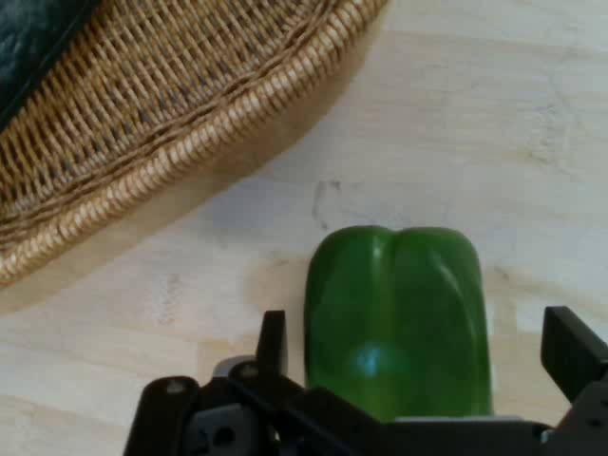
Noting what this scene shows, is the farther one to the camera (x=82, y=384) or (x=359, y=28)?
(x=82, y=384)

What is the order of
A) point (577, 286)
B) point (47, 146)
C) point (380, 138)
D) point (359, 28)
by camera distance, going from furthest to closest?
point (47, 146) → point (380, 138) → point (577, 286) → point (359, 28)

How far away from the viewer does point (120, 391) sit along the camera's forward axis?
0.262 m

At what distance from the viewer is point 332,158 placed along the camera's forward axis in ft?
0.824

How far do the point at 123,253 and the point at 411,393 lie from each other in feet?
0.494

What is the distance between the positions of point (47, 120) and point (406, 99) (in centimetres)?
16.6

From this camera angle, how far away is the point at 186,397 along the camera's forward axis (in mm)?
118

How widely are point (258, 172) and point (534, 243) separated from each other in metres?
0.120

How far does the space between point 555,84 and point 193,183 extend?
0.523 ft

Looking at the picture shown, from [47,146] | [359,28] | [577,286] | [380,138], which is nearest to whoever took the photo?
[359,28]

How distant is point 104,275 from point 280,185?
0.306 feet

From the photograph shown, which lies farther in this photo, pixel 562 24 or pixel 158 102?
pixel 158 102

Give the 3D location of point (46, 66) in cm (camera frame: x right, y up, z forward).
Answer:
(-10.5, 6.6, 23.6)

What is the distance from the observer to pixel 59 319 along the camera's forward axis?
0.271m

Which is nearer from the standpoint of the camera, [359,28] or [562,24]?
[359,28]

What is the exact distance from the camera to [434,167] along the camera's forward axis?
242 mm

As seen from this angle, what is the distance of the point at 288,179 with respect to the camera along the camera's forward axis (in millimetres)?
255

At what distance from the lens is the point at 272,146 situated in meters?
0.257

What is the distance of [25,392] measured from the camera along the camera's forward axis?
0.271 meters

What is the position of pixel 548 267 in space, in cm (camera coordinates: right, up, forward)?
(9.7, -1.6, 23.0)

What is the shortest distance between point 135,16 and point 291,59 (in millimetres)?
122

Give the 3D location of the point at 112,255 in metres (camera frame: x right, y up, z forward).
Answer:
(-0.089, -0.013, 0.268)

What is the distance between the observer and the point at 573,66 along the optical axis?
23.4 centimetres
